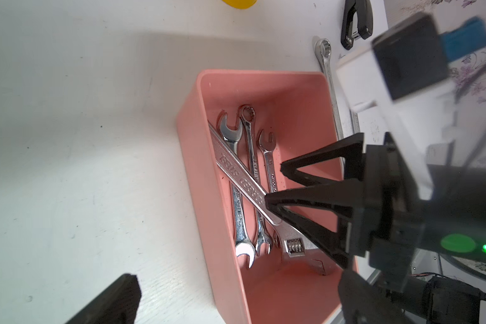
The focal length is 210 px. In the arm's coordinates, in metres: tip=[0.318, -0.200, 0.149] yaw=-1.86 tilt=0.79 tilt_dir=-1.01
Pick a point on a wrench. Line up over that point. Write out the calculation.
Wrench: at (245, 111)
Going straight down, the gripper lands at: (164, 227)
Error right in the image ~ 0.095 m
Error up in the image ~ 0.126 m
Image right, in the arm's axes = (cos(yaw), sin(yaw)) = (cos(-1.86), sin(-1.86)) = (-0.285, -0.958)
Image up, in the arm's axes = (-sin(yaw), cos(yaw)) = (0.958, -0.285)
Move = error right * image right + error up * image up = 0.095 * (-0.285, -0.958) + 0.126 * (0.958, -0.285) = (0.094, -0.127) m
New position = tip + move = (0.318, -0.200) + (0.094, -0.127) = (0.412, -0.327) m
Distance to move = sqrt(0.094**2 + (-0.127)**2) = 0.158 m
Lined up already (within 0.02 m)? 0.158 >= 0.02, so no
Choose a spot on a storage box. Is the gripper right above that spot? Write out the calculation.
Storage box: at (274, 300)
Going straight down, the gripper lands at: (164, 227)
Error right in the image ~ 0.115 m
Error up in the image ~ -0.083 m
Image right, in the arm's axes = (cos(yaw), sin(yaw)) = (cos(-1.86), sin(-1.86)) = (-0.285, -0.958)
Image up, in the arm's axes = (-sin(yaw), cos(yaw)) = (0.958, -0.285)
Move = error right * image right + error up * image up = 0.115 * (-0.285, -0.958) + (-0.083) * (0.958, -0.285) = (-0.112, -0.087) m
New position = tip + move = (0.318, -0.200) + (-0.112, -0.087) = (0.206, -0.287) m
Distance to move = sqrt((-0.112)**2 + (-0.087)**2) = 0.142 m
Lined up (within 0.02 m)? 0.142 >= 0.02, so no
